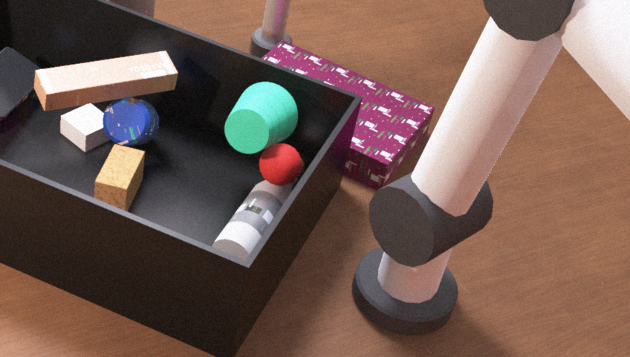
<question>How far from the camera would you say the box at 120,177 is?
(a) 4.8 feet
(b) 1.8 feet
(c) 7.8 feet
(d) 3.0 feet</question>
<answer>a</answer>
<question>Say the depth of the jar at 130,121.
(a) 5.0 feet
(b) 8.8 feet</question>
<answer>a</answer>
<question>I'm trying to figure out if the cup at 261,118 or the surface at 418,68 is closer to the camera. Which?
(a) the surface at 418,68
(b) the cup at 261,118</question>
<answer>b</answer>
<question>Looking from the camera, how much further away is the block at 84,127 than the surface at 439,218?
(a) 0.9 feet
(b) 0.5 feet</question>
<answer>a</answer>
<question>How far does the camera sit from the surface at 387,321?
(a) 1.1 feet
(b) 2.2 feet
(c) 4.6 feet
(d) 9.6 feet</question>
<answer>c</answer>
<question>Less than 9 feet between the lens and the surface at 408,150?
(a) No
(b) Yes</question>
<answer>b</answer>
